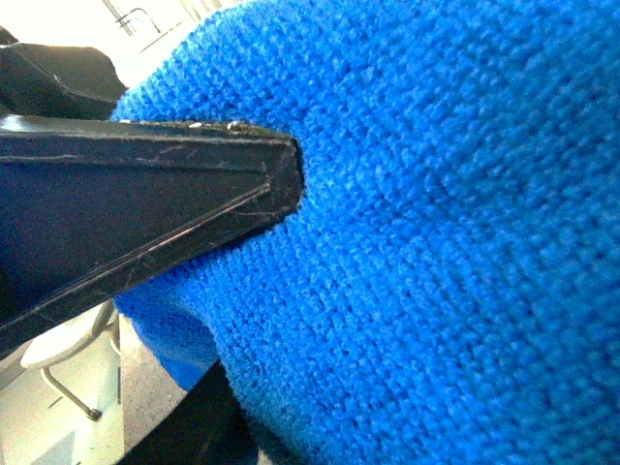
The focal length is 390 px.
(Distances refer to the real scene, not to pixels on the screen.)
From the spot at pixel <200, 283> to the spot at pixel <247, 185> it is 2.2cm.
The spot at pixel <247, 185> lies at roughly 6.7cm from the camera.
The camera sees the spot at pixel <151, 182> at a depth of 6.8cm.
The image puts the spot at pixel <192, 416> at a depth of 6.4cm.
